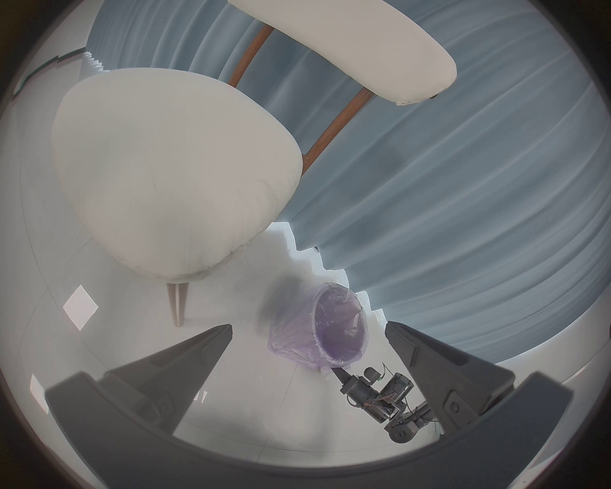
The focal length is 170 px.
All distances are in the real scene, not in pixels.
Say how far point (242, 103) is from point (238, 175).
230 mm
how far away is point (236, 380) from the camera in this shot
379 mm
How far is point (444, 149) from where the picture was taken?
355 mm
